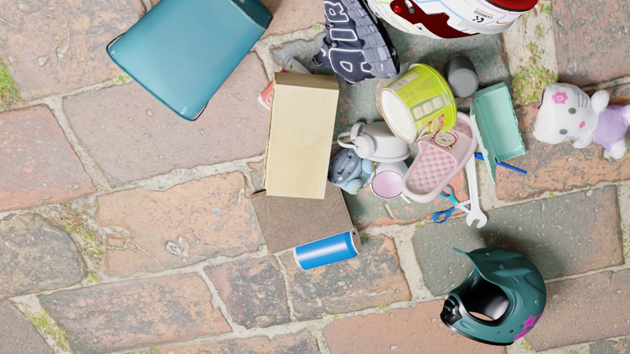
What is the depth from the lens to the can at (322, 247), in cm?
128.2
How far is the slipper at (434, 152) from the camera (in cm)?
109.9
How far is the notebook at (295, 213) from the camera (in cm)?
123.6
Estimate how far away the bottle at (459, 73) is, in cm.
105.8
